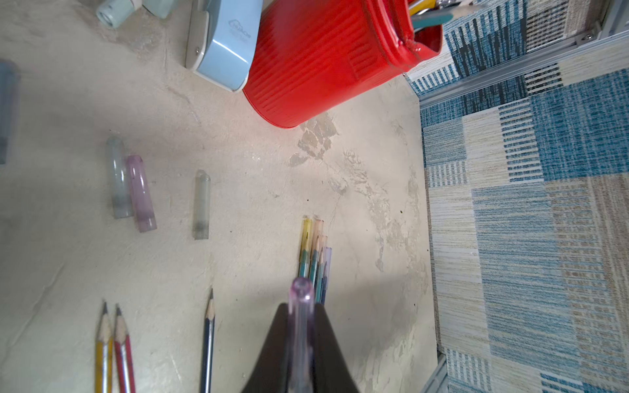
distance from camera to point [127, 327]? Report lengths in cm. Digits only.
13.7
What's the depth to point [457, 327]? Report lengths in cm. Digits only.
59.2
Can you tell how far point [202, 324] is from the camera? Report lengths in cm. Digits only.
16.8
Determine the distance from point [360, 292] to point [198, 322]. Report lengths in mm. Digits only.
240
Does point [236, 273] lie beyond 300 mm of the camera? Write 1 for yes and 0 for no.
0
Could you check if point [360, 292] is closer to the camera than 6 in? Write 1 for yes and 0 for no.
0
